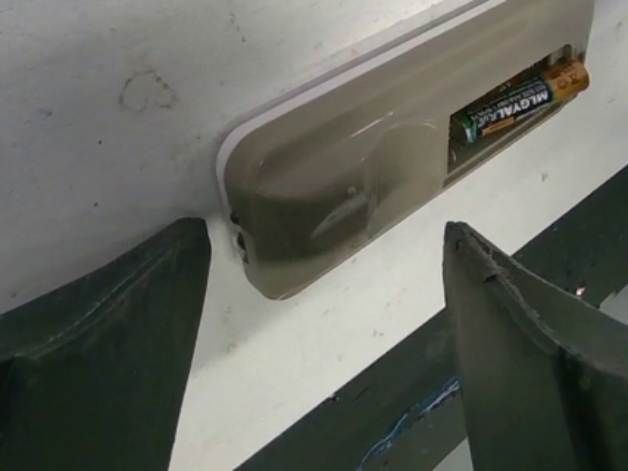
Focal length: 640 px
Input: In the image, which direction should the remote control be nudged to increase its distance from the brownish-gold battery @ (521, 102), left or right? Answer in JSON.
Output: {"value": "left"}
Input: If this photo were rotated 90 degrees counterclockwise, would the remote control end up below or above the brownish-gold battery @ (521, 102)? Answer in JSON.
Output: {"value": "below"}
